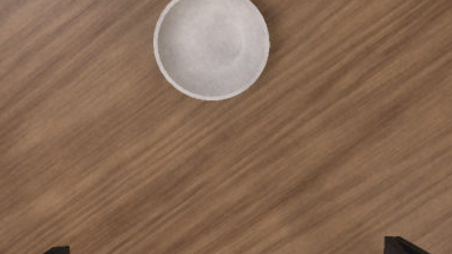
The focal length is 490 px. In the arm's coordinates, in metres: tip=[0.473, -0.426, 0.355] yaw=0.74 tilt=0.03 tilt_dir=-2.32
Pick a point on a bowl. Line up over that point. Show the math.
Bowl: pixel (211, 43)
Where the gripper would land: (233, 39)
Error right in the picture ≈ -0.017 m
Error up in the picture ≈ -0.002 m
Picture right, in the arm's axes = (cos(yaw), sin(yaw)) = (cos(0.74), sin(0.74)) = (0.738, 0.674)
Picture up, in the arm's axes = (-sin(yaw), cos(yaw)) = (-0.674, 0.738)
Move = error right * picture right + error up * picture up = -0.017 * (0.738, 0.674) + (-0.002) * (-0.674, 0.738) = (-0.011, -0.013) m
Target = tip + move = (0.473, -0.426) + (-0.011, -0.013) = (0.462, -0.439) m
Length of the move = sqrt((-0.011)^2 + (-0.013)^2) = 0.017 m
Lined up to begin with (within 0.02 m)? 0.017 < 0.02, so yes
